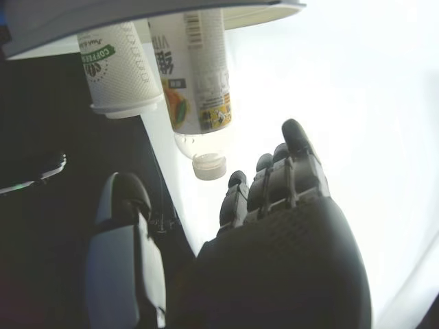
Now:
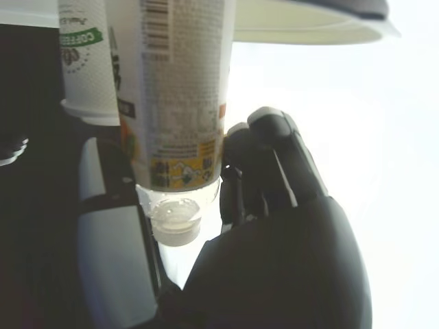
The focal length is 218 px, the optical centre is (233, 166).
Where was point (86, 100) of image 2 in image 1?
[110, 99]
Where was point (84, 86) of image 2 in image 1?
[108, 88]
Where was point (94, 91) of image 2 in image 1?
[115, 91]
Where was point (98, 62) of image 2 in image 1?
[115, 69]
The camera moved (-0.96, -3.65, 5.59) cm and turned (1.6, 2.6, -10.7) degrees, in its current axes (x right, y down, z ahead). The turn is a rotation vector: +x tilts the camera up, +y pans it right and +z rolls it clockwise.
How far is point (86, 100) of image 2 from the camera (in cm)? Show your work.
Same point in image 1: (110, 99)
Lens distortion: too large to triangulate
Depth ≈ 16.4 cm
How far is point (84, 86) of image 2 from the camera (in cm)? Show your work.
Same point in image 1: (108, 88)
Lens distortion: too large to triangulate
Depth ≈ 15.9 cm
